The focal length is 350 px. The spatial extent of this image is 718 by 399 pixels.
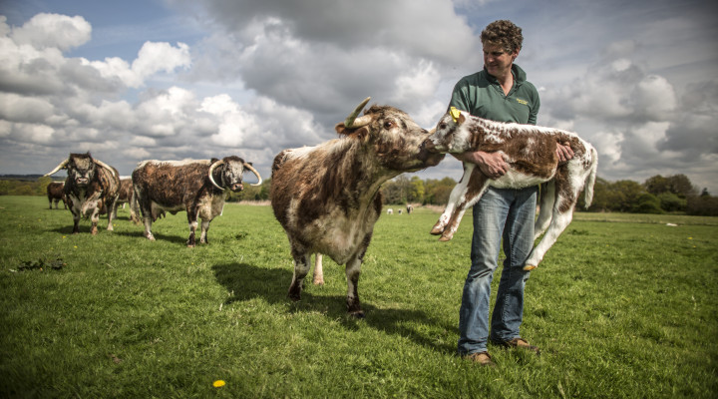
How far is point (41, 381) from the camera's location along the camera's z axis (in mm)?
2957

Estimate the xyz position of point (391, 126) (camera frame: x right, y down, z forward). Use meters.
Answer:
(0.36, -0.80, 3.79)

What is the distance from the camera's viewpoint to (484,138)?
9.90ft

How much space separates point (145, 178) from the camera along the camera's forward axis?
11578mm

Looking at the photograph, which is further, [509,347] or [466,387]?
[509,347]

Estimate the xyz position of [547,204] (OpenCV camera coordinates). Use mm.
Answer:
(1865, 54, 3406)

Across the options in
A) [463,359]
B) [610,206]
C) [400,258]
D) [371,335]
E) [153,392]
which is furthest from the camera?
[610,206]

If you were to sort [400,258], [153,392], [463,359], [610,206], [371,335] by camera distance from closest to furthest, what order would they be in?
[153,392]
[463,359]
[371,335]
[400,258]
[610,206]

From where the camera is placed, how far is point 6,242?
9.29 meters

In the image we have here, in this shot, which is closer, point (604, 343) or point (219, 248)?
point (604, 343)

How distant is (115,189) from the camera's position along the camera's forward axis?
13.6 m

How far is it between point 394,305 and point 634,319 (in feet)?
11.9

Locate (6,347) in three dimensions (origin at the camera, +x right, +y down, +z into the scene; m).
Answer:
(-3.51, 1.47, 3.44)

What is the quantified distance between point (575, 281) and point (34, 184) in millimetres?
88014

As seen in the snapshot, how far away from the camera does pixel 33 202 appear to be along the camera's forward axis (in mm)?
34750

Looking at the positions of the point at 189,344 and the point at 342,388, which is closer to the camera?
the point at 342,388

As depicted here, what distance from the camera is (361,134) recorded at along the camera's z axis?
3.95 m

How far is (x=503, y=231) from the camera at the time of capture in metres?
3.76

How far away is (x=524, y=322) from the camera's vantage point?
4.95m

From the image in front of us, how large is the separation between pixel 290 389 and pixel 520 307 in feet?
8.53

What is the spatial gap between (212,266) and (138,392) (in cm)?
499

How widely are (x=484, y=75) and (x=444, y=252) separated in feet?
27.6

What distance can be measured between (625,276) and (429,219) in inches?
865
